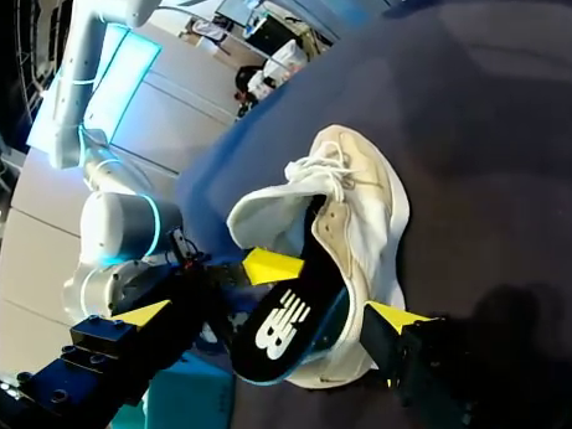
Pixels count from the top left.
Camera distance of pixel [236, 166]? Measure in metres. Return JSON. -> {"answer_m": 0.621}
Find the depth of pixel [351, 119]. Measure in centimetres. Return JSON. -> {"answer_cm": 36.8}
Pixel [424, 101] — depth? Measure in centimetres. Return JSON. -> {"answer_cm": 27.3}
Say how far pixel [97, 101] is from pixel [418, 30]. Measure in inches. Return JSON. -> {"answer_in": 74.5}
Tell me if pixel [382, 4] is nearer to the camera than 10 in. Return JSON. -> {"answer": false}
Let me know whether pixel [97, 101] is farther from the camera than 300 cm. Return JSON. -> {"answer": false}
